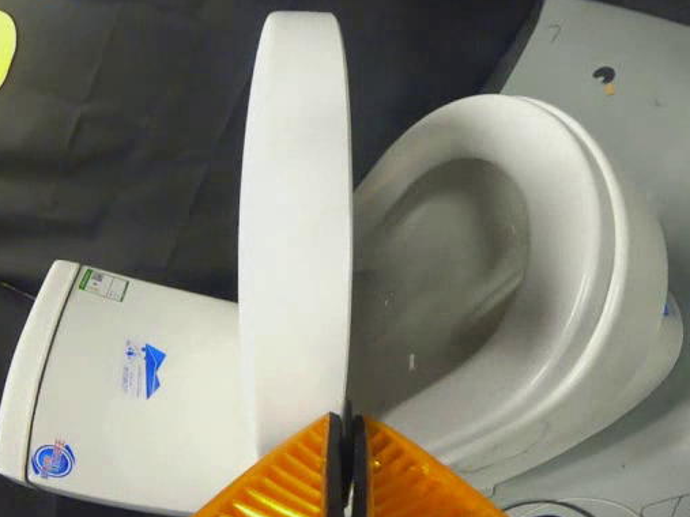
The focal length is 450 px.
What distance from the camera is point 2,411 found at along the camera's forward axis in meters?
0.33

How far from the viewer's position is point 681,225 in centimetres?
45.4

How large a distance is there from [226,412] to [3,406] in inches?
10.06

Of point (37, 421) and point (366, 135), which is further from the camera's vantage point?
point (366, 135)

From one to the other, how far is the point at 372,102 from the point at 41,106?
83.8 cm

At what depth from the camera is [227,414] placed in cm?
46.3

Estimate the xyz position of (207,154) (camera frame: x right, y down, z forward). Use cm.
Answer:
(-33.2, -28.3, 100.9)

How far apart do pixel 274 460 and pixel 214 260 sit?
111.6 cm

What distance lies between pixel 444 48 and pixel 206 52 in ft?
1.81

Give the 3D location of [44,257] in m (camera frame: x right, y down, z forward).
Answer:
(-0.846, 0.012, 1.050)

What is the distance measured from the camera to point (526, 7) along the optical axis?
87.8 centimetres

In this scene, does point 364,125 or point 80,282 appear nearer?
point 80,282

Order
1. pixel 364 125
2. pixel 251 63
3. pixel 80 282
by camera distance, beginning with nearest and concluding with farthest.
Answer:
1. pixel 80 282
2. pixel 251 63
3. pixel 364 125

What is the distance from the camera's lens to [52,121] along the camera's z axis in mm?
893

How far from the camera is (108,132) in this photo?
0.94 meters

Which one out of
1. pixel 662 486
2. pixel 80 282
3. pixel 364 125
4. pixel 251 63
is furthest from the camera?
pixel 364 125

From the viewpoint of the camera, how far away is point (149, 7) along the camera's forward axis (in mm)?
776

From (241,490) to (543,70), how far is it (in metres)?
0.92

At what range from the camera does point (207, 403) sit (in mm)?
462

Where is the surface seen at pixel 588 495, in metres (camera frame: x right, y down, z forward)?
(0.297, 0.346, 0.417)

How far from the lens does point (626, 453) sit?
406 mm

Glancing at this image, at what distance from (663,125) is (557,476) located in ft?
1.92

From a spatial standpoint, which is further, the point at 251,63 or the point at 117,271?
the point at 117,271
